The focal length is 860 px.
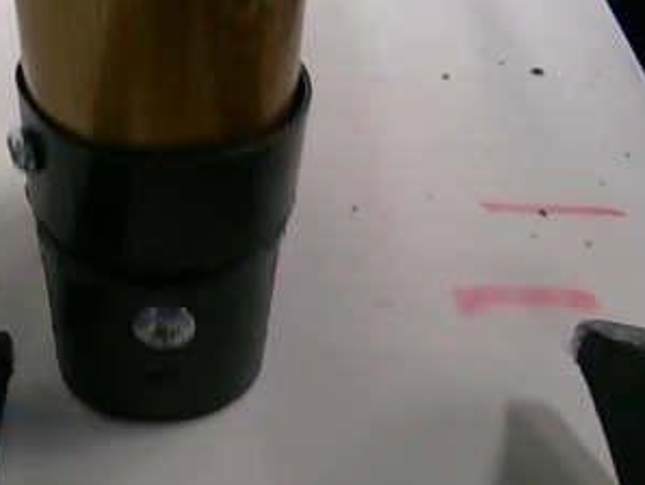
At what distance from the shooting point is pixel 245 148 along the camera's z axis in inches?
3.04

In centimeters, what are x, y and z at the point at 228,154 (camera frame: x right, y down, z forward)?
(-0.8, -0.8, 7.6)

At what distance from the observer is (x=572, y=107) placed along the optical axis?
166 mm

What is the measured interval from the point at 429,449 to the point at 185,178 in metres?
0.048

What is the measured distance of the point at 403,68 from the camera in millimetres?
168

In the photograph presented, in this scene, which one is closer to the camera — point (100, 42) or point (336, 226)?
point (100, 42)

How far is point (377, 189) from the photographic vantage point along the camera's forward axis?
0.458 ft

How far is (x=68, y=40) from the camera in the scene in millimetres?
70

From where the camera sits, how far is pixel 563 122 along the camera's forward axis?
0.162 meters

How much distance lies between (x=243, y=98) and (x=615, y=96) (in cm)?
11.6

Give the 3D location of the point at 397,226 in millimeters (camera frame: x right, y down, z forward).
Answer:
(11, -2, 133)

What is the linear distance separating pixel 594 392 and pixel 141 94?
68 millimetres

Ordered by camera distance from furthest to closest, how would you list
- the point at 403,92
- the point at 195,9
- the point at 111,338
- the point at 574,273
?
the point at 403,92 → the point at 574,273 → the point at 111,338 → the point at 195,9

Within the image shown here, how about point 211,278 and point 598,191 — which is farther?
point 598,191

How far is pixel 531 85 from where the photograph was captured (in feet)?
0.559

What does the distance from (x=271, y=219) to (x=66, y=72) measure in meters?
0.026

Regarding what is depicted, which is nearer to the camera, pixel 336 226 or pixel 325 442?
pixel 325 442

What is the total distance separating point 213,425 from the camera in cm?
10.1

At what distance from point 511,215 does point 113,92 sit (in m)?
0.083

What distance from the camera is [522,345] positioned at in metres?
0.118

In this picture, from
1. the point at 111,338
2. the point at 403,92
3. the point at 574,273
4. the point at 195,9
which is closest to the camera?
the point at 195,9

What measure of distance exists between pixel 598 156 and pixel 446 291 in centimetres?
4.8

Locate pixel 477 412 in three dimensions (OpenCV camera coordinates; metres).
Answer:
(0.019, 0.021, 0.108)
